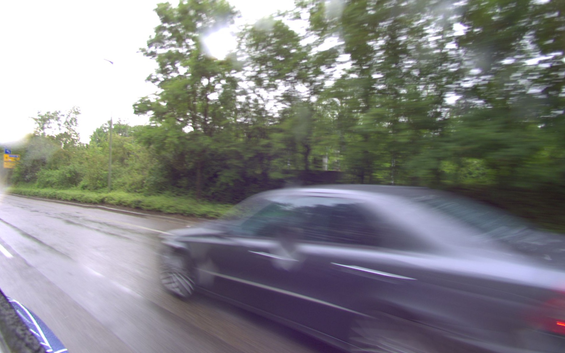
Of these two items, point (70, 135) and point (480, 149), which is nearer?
point (480, 149)

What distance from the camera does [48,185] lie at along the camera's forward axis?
86.8ft

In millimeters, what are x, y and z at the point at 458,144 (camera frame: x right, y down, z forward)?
(3187, -570, 5549)

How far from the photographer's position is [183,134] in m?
9.64

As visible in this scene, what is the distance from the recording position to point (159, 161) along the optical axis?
15.3 meters

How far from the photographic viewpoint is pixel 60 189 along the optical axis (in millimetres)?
23325

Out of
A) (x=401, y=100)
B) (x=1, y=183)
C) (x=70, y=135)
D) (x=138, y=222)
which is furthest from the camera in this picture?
(x=1, y=183)

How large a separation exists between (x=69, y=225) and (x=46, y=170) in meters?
24.9

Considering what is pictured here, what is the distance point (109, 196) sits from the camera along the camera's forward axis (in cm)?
1517

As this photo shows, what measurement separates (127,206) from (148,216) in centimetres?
304

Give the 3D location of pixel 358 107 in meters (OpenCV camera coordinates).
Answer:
(1.74, -1.56, 7.00)

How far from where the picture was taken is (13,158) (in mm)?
37750

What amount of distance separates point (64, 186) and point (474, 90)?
27175 millimetres

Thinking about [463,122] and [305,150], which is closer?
[463,122]

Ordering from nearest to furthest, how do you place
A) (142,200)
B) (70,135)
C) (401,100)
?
(401,100) → (142,200) → (70,135)

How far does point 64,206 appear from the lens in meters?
17.2

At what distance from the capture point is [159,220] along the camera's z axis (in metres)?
10.4

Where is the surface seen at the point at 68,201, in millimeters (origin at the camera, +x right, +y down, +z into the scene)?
(-13568, 1519, 18856)

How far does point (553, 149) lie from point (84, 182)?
24.1m

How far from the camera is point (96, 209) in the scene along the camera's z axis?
14.4 m

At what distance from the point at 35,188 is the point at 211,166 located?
2617 centimetres

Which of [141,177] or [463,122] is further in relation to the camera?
[141,177]

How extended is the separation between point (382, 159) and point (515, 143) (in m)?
3.57
